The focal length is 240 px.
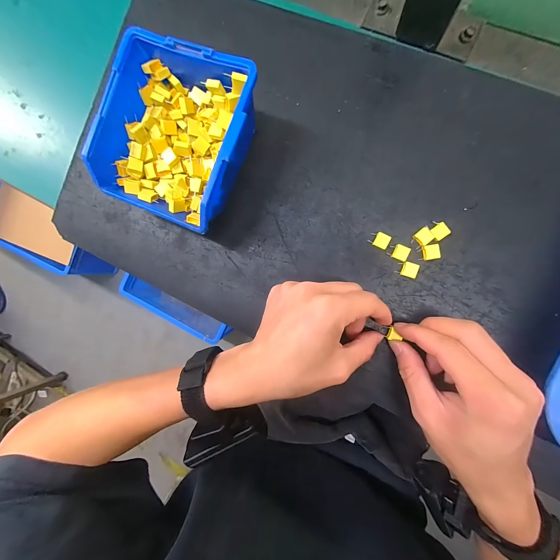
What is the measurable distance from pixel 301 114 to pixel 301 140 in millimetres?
24

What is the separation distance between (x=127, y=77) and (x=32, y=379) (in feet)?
4.434

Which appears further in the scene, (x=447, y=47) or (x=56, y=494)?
(x=447, y=47)

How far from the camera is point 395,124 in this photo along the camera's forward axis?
22.6 centimetres

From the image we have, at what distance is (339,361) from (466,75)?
27.7 cm

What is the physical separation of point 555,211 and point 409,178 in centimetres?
12.4

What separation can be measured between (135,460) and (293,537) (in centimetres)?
18.6

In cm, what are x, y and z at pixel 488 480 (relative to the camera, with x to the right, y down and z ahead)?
(14.7, 14.2, 17.0)

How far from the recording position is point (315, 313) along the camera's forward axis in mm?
173

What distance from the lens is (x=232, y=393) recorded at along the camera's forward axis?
188mm

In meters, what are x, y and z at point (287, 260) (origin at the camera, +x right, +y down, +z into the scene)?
(0.008, -0.019, 0.242)

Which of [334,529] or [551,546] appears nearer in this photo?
[551,546]

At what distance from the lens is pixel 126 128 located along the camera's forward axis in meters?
0.218

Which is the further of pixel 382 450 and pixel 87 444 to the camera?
pixel 382 450

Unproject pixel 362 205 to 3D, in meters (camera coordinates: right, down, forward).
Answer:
(0.080, -0.072, 0.232)

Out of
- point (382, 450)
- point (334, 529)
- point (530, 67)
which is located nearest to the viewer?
point (530, 67)

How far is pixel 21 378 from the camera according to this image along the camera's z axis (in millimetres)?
1046

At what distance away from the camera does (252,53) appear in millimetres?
247

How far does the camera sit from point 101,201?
0.268 metres

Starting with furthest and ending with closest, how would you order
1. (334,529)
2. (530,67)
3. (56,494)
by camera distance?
(334,529) > (530,67) > (56,494)

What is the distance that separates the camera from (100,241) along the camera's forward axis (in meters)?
0.277

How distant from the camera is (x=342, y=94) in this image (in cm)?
23.4

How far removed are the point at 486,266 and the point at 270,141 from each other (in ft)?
0.777
